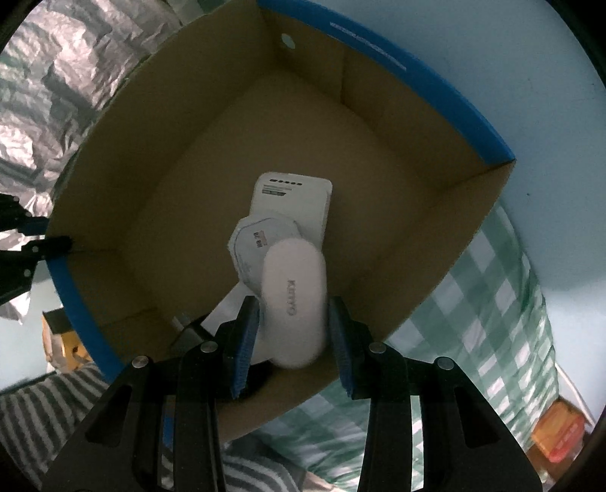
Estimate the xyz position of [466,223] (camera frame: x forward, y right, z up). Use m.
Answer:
(0.096, 0.089, 0.012)

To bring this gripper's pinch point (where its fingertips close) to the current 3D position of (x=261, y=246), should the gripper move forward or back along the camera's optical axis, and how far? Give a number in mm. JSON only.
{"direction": "forward", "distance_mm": 25}

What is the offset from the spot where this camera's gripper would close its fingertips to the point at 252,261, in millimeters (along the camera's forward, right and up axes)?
(26, -30, 27)

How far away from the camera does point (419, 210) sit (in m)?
0.19

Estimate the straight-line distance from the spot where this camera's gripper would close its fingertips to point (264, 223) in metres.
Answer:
0.06

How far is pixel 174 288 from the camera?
21.5 cm

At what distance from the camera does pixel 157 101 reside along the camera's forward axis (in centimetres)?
13.9

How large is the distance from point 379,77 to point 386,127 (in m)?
0.05

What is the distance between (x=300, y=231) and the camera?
0.564ft

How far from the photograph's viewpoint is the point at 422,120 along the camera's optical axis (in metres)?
0.12

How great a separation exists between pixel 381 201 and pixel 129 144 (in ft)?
0.73

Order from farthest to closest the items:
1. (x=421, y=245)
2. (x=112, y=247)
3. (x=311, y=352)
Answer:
(x=112, y=247), (x=421, y=245), (x=311, y=352)

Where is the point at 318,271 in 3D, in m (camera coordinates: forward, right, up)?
(0.122, 0.012, -0.013)

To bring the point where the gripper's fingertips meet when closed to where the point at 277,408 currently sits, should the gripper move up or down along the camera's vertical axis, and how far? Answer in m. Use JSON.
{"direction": "down", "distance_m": 0.050}

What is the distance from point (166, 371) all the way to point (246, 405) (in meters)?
0.10

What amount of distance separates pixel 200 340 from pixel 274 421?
15.2 cm

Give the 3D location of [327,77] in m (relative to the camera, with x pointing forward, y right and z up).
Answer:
(0.163, 0.029, 0.148)

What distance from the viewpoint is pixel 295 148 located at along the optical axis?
0.650 ft

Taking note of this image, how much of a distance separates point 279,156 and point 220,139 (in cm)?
6.5

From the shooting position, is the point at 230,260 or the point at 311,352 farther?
the point at 230,260

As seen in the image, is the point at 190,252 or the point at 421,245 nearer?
the point at 421,245

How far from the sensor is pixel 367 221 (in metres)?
0.19

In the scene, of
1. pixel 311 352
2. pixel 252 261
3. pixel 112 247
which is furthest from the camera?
pixel 112 247

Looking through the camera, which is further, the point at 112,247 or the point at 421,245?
the point at 112,247

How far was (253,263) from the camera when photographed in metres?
0.15

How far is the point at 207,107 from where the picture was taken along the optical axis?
18.9 centimetres

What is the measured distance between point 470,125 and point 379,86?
70mm
